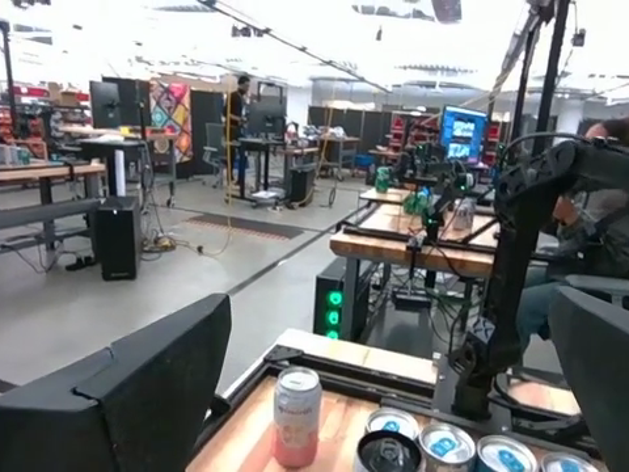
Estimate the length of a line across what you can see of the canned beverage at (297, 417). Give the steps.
True span ≈ 6.0 cm
Endpoints: (273, 417), (318, 418)
Span in pixels = √((318 − 273)² + (418 − 417)²) = 45 px
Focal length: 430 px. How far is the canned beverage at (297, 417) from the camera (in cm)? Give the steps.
Depth = focal length × true span ÷ span in pixels = 430 × 6.0 ÷ 45 = 57.3 cm
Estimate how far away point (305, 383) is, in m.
0.568
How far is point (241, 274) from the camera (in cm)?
362.5
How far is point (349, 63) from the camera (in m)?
5.425
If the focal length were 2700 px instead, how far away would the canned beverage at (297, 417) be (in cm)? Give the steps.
Depth = focal length × true span ÷ span in pixels = 2700 × 6.0 ÷ 45 = 360.0 cm
